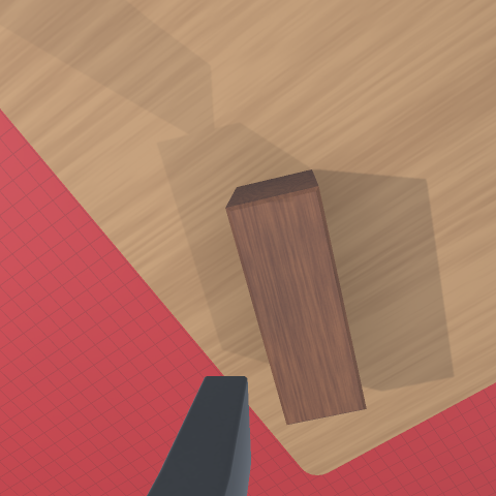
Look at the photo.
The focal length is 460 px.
Input: Horizontal and vertical move so the jaws point at point x=266, y=20?
Output: left 35 mm / up 91 mm
Input: Fingertips to the block seen at x=297, y=296: how far?
Output: approximately 83 mm
Input: In which lateral direction, left or right, does point x=311, y=440 sit relative to the gripper?
Output: left
Input: How far does the camera sit from point x=311, y=440?
Output: approximately 242 mm
Input: Robot, how far forward along the gripper's pointing direction is point x=266, y=20 from your fingertips?
Output: approximately 122 mm
Input: To line the tool tip up with point x=311, y=440, do you move up or down in the image?
Output: down
